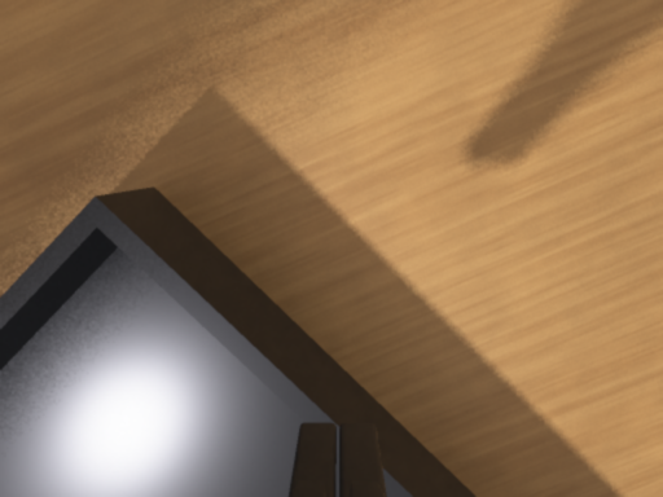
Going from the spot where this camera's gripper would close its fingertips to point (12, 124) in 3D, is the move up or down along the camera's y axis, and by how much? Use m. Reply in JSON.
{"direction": "up", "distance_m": 0.095}

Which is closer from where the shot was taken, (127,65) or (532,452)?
(127,65)

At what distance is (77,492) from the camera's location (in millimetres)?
247

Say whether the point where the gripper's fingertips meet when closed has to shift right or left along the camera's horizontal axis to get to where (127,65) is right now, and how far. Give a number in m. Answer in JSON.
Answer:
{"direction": "left", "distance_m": 0.081}

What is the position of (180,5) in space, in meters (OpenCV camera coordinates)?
(-0.058, -0.094, 0.218)

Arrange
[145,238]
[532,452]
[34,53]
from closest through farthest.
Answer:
[145,238]
[34,53]
[532,452]

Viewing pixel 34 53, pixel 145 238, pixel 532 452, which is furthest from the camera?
pixel 532 452

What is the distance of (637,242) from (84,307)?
22.9 centimetres

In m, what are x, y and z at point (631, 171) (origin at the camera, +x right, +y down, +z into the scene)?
(0.120, -0.031, 0.227)

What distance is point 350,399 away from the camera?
21.5 cm

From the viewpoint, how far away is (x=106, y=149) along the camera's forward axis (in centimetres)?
22.6

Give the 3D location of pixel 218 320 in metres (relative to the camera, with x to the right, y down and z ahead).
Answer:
(-0.036, 0.023, 0.178)

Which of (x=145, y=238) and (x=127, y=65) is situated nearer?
(x=145, y=238)

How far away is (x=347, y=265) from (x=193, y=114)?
8.7cm

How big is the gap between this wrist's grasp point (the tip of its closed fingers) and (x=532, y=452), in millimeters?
148

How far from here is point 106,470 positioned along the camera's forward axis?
24.5 centimetres

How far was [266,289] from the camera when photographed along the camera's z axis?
0.235m

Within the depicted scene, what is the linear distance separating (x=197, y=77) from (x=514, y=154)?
0.425ft

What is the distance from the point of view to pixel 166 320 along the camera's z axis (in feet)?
0.769

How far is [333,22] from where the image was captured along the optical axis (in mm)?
218

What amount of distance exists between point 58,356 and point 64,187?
0.233 feet

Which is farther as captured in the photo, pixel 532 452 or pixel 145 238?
pixel 532 452

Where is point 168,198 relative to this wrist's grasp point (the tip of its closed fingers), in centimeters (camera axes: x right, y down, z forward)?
(-6.8, -6.5, 9.6)

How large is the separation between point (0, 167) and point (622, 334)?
10.43 inches

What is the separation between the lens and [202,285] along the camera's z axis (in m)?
0.185

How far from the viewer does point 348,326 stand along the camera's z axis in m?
0.237

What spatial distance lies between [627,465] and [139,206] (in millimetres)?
230
